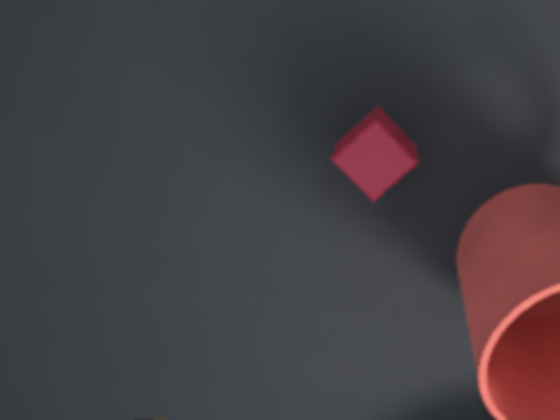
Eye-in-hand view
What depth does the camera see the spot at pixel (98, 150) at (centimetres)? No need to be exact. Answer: 34
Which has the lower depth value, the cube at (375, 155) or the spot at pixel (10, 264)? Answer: cube at (375, 155)
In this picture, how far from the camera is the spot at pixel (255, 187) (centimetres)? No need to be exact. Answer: 33
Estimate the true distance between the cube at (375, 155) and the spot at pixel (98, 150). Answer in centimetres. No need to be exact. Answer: 16
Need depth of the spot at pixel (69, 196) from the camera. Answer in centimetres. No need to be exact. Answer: 36
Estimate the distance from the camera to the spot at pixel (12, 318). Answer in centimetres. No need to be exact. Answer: 41
